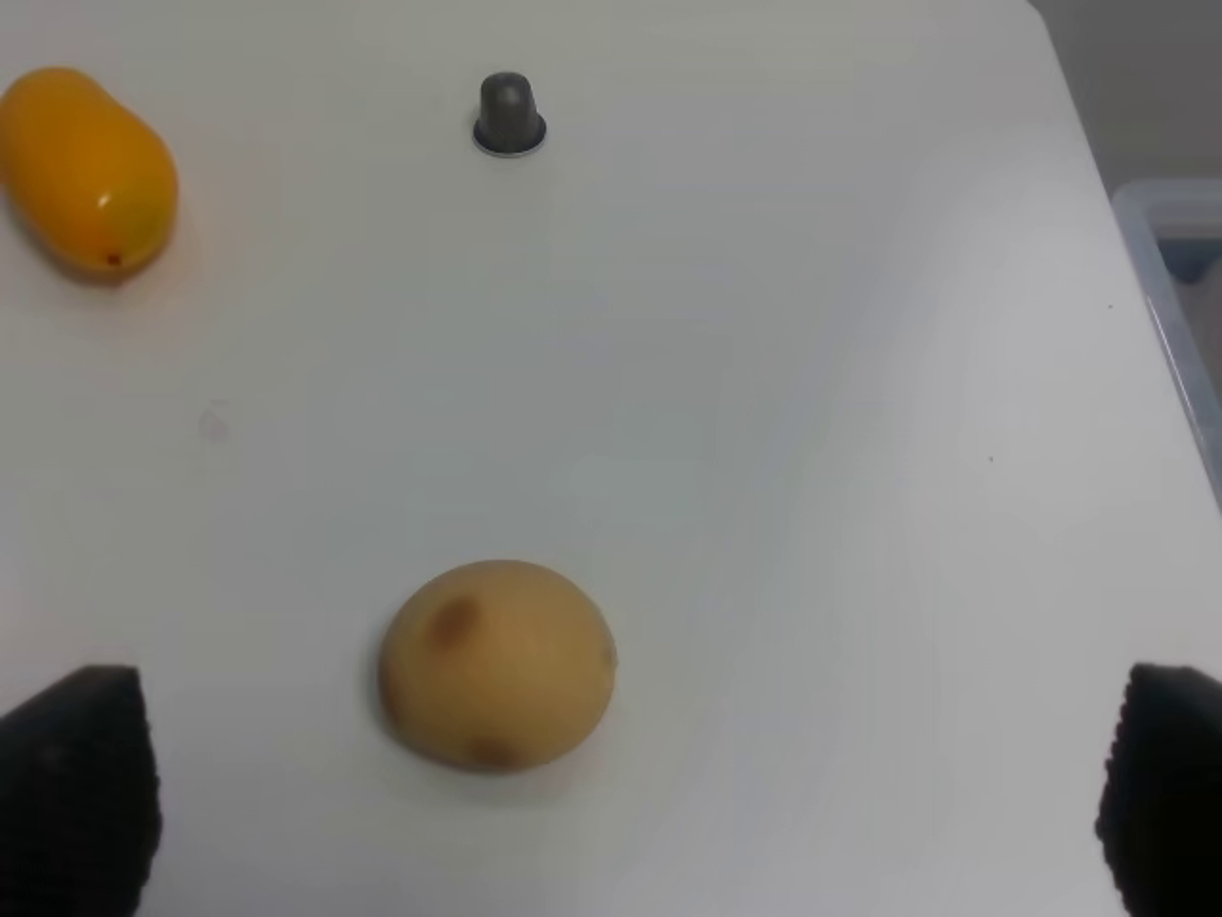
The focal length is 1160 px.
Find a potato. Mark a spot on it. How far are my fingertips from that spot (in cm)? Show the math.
Where the fingertips would meet: pixel (639, 747), depth ≈ 12.0 cm
Potato: pixel (499, 661), depth ≈ 34.8 cm
Forward = object depth − fingertip depth = 34.8 − 12.0 = 22.8 cm
Right of the fingertips ≈ -3.7 cm
Down from the fingertips ≈ 3.1 cm
Straight-line distance = √(forward² + right² + down²) = √(22.8² + (-3.7)² + 3.1²) = 23.3 cm
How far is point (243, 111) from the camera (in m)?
0.570
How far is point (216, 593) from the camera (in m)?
0.413
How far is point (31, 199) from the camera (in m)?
0.469
